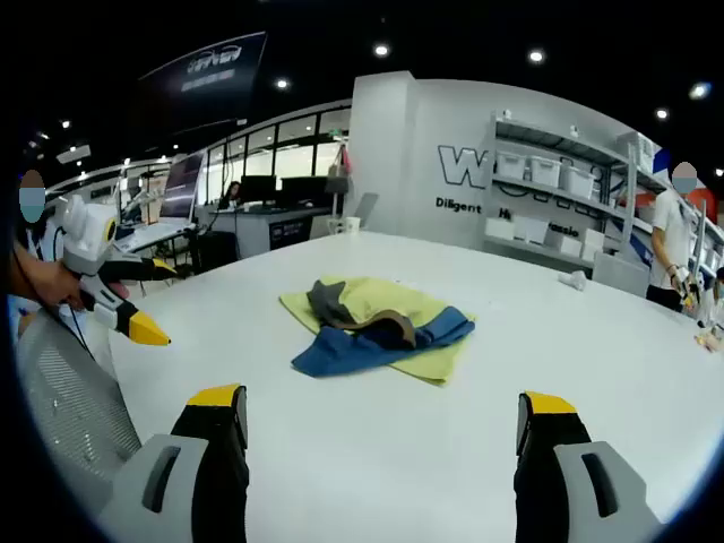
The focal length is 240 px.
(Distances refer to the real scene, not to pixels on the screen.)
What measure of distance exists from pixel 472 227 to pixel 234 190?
3.114 meters

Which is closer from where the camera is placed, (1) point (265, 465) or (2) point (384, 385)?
(1) point (265, 465)

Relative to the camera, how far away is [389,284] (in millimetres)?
489

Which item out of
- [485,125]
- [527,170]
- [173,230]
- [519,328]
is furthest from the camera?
[485,125]

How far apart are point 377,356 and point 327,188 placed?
2591 mm

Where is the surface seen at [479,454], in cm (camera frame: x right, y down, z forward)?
(10.0, 16.6, 17.2)

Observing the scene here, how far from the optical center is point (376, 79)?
6.978 ft

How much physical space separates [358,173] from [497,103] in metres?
1.901

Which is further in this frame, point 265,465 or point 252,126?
point 252,126

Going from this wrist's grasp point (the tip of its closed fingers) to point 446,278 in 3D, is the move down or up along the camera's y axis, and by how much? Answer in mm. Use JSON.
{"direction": "up", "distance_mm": 66}

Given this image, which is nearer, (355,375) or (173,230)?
(355,375)

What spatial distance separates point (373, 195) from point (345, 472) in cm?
230.8

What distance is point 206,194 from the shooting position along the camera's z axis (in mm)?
4736

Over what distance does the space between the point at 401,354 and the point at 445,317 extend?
0.308ft

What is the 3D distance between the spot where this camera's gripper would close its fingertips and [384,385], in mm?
155

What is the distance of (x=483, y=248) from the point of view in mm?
2430

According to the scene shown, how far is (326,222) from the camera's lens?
2523 mm

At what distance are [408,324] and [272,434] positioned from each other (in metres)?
0.220

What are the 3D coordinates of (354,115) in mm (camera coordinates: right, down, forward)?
(-260, -2026, 2384)

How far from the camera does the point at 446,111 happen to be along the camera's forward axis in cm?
217.9

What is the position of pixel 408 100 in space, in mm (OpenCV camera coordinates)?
(378, -2104, 2147)

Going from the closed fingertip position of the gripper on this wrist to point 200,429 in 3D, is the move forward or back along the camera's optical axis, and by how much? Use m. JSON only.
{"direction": "back", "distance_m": 0.073}

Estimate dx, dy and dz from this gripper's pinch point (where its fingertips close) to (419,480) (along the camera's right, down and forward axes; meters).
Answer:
(0.026, 0.113, 0.023)

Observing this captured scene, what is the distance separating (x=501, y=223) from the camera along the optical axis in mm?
1877

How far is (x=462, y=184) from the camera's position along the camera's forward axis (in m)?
2.406

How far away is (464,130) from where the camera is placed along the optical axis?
7.175 ft

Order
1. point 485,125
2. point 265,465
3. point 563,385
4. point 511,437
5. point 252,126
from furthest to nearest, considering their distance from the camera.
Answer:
point 252,126 > point 485,125 > point 563,385 > point 511,437 > point 265,465
